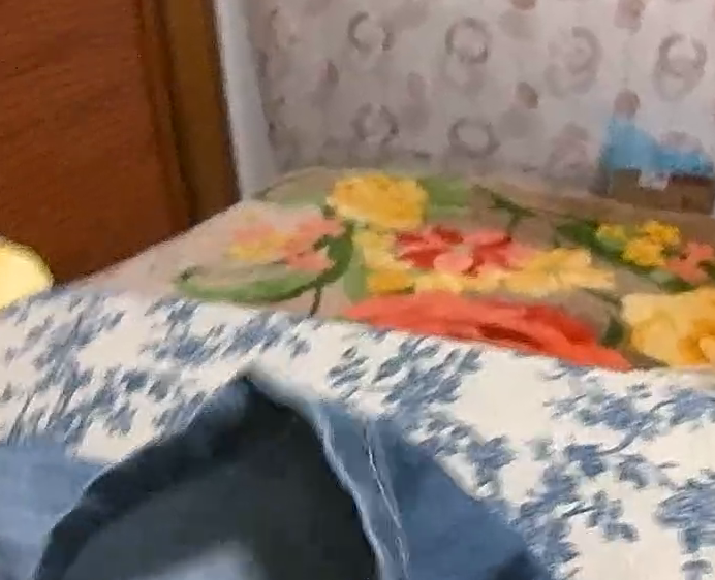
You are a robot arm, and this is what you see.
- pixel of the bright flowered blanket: column 523, row 290
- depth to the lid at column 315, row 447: Not in view
